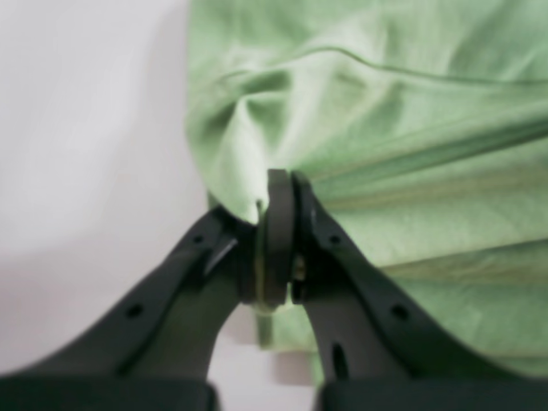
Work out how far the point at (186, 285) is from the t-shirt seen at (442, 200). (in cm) 11.1
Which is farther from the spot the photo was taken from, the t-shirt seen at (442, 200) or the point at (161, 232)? point at (161, 232)
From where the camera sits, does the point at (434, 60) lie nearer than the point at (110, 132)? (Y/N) Y
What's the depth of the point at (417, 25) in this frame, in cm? 12.1
